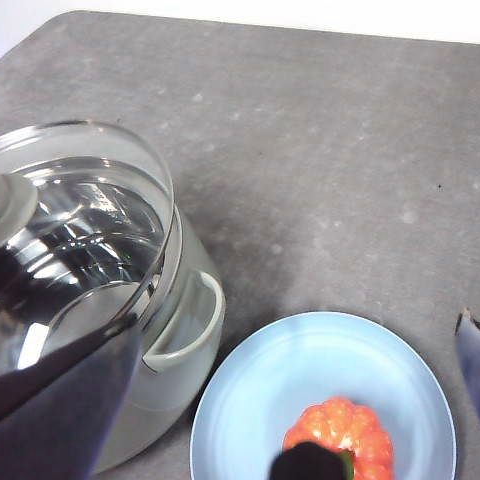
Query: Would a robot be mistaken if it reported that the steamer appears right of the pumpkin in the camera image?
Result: Yes
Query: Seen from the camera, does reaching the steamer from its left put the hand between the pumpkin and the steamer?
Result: No
